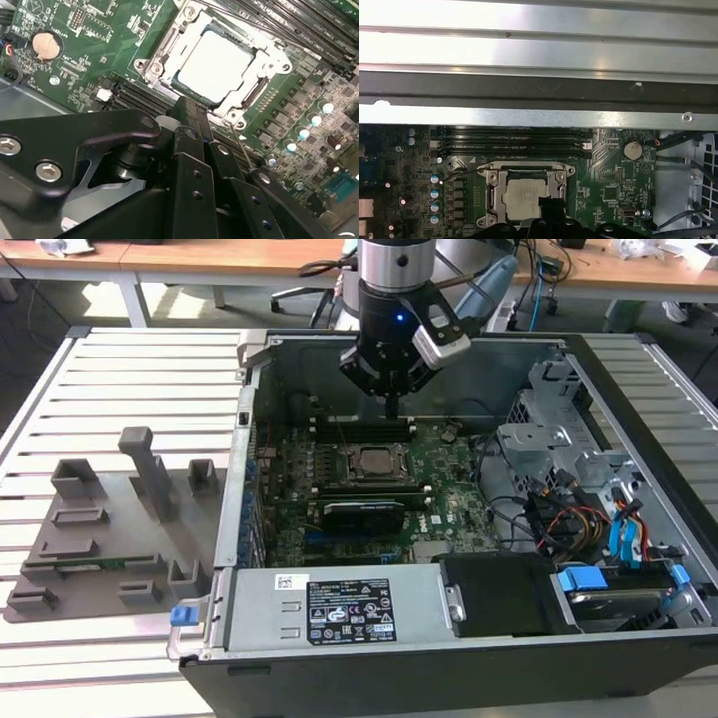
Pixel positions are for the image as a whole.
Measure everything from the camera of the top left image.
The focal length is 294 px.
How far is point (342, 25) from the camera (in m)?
0.20
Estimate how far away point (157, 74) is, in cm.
22.3
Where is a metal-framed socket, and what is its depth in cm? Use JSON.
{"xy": [154, 64], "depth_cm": 22.0}
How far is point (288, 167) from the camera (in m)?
0.26
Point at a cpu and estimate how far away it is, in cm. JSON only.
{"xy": [218, 64], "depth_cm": 21.5}
